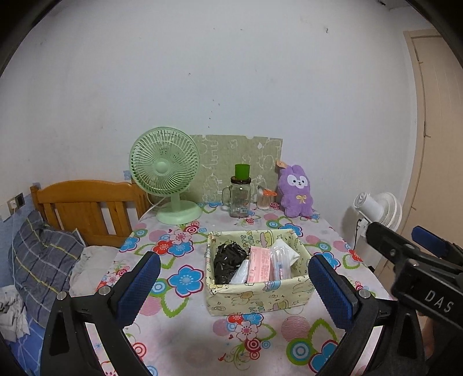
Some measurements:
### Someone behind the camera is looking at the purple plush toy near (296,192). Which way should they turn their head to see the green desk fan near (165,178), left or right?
Left

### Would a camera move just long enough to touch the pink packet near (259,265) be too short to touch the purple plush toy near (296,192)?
Yes

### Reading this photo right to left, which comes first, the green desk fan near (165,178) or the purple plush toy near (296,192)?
The purple plush toy

